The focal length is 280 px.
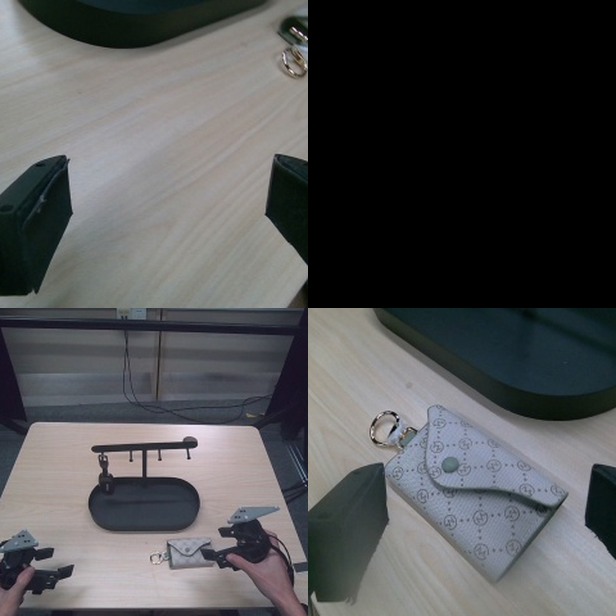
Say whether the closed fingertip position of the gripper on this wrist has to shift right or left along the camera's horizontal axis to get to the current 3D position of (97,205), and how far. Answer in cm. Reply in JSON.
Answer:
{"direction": "left", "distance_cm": 3.5}

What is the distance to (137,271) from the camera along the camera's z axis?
0.135 metres

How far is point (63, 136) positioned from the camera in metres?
0.157

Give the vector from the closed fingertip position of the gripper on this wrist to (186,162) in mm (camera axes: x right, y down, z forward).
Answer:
(15, -2, 59)

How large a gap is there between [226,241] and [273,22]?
0.778ft

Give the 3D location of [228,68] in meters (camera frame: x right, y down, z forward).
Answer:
(0.061, -0.069, 0.228)

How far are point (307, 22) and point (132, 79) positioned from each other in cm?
18.1

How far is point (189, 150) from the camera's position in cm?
17.8

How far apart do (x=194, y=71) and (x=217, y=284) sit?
0.488 feet

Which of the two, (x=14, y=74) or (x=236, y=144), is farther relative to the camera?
(x=236, y=144)

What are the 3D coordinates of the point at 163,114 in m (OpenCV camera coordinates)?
(0.006, -0.026, 0.186)

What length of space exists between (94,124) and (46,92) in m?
0.036

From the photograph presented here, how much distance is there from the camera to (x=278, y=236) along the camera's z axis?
0.167 metres

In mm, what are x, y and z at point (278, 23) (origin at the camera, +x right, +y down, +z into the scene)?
(126, -132, 286)

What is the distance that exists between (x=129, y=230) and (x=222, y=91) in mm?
129

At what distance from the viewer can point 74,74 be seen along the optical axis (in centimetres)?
18.0

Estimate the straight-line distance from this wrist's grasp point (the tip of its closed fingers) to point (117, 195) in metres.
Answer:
0.046

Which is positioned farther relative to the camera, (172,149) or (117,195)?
(172,149)

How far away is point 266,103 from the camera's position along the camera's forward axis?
8.70 inches

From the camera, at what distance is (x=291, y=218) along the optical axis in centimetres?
8.8

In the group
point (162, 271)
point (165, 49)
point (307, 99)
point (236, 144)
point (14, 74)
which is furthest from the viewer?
point (307, 99)

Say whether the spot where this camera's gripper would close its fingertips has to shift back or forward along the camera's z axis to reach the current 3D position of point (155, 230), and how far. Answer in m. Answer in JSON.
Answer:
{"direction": "forward", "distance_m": 0.033}

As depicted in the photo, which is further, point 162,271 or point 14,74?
point 14,74

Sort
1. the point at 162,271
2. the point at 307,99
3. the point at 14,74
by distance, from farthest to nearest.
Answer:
the point at 307,99, the point at 14,74, the point at 162,271

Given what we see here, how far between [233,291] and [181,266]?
0.030m

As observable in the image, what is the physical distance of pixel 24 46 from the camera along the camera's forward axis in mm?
179

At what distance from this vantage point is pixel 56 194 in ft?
0.281
